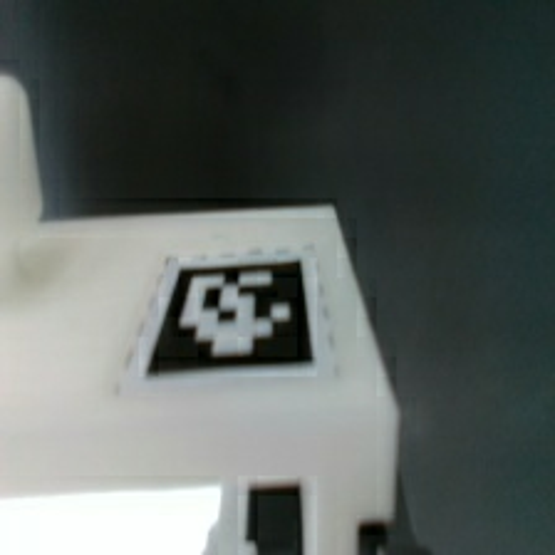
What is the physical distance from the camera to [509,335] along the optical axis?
15.1 centimetres

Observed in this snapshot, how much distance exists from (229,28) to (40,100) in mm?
60

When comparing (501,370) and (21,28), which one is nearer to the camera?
(21,28)

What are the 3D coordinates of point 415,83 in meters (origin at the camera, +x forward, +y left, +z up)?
(0.130, -0.044, 0.035)

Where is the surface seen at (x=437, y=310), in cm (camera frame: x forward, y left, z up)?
(14.6, -5.8, -0.8)

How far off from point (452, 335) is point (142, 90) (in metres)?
0.120

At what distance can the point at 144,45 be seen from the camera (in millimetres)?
121

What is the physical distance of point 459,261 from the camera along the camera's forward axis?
143mm

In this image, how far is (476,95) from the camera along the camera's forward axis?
0.132 meters

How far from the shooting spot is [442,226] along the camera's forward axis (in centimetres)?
14.0

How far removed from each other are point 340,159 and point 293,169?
0.053 feet

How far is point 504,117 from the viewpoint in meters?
0.134

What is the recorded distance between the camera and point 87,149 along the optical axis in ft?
0.413

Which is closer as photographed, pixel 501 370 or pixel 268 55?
pixel 268 55

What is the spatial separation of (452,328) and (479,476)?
0.042 metres

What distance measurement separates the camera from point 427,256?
0.142m

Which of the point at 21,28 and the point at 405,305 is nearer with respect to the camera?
the point at 21,28

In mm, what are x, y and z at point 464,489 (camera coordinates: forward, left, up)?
(163, -76, -51)

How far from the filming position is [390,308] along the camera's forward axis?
0.474 ft

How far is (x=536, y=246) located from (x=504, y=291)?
14 mm

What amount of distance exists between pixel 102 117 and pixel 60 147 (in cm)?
1.5
